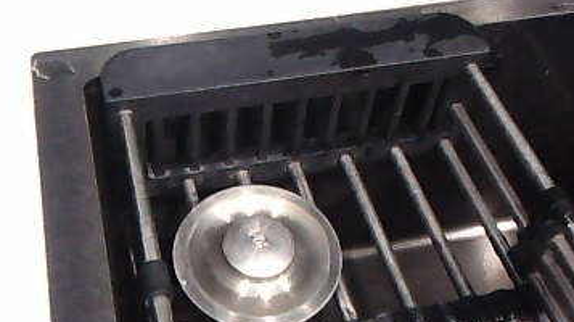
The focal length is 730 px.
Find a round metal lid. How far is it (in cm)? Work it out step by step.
Position in the image: (256, 251)
Opposite edges: (174, 258), (340, 258)
Apparent size = 340 - 174 = 166 px
Actual size ~ 8.4 cm
Distance from the camera = focal length * actual size / apparent size = 730 * 8.4 / 166 = 36.9 cm
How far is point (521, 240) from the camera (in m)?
0.37
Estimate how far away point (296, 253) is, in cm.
37.2
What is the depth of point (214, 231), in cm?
37.8
